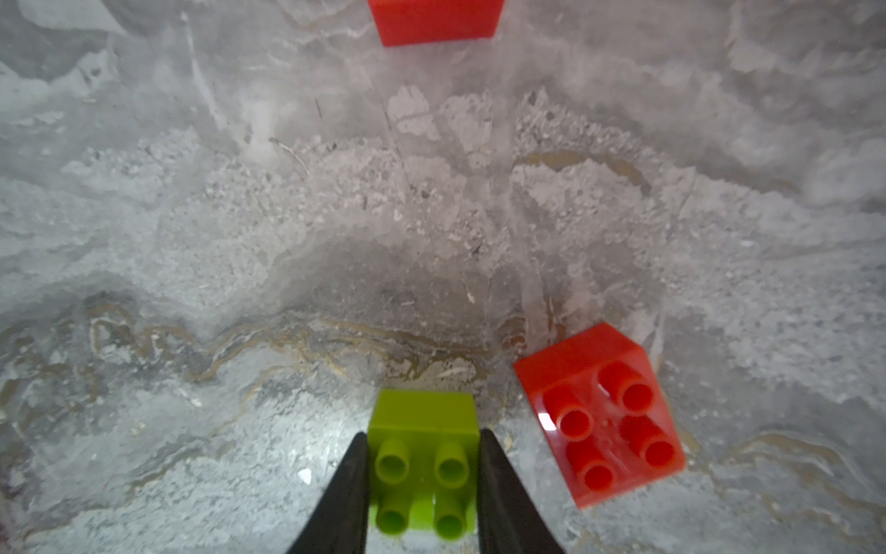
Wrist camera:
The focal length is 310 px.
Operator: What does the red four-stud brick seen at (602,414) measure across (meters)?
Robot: 0.032 m
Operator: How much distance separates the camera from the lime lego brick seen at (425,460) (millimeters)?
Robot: 84 mm
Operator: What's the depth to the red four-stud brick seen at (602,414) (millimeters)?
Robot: 85 mm
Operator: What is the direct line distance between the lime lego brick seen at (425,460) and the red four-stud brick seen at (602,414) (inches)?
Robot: 2.0 in
